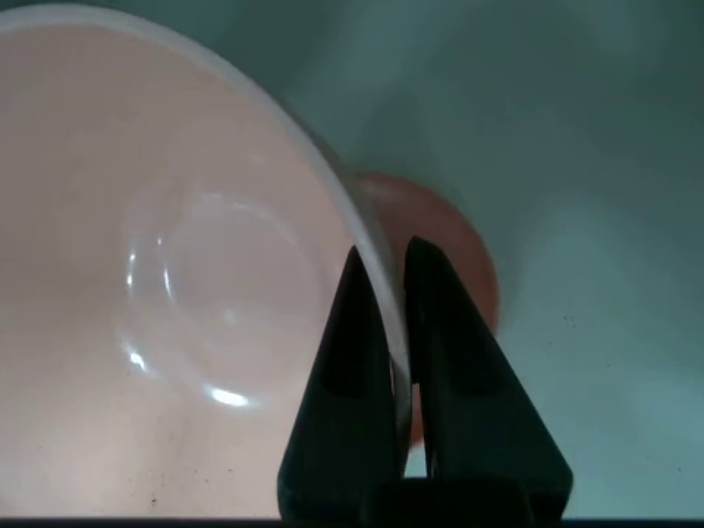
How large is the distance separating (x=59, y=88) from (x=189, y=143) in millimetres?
34

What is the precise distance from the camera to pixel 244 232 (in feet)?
0.508

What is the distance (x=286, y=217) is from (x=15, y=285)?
0.291 ft

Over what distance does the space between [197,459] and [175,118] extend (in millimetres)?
108

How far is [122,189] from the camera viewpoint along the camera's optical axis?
0.154m

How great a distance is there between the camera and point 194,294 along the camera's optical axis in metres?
0.164

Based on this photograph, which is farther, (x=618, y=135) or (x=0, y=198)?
(x=618, y=135)

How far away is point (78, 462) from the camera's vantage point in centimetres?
15.3

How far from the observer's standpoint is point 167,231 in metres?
0.161

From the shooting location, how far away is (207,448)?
0.159 meters

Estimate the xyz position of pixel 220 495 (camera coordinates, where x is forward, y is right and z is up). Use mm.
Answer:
(152, -41, -74)

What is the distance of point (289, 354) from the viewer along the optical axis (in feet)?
0.520

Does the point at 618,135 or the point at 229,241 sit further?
the point at 618,135

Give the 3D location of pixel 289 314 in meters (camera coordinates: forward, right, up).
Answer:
(0.156, -0.020, -0.017)

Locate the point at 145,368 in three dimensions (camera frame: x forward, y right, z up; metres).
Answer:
(0.169, -0.072, -0.037)

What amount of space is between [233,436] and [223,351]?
0.028 metres

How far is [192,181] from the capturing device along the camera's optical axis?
0.500 feet

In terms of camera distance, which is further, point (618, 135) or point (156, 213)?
point (618, 135)

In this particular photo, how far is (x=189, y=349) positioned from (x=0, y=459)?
61 mm

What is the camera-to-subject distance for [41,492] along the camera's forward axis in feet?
0.478

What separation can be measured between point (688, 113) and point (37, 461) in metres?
0.295
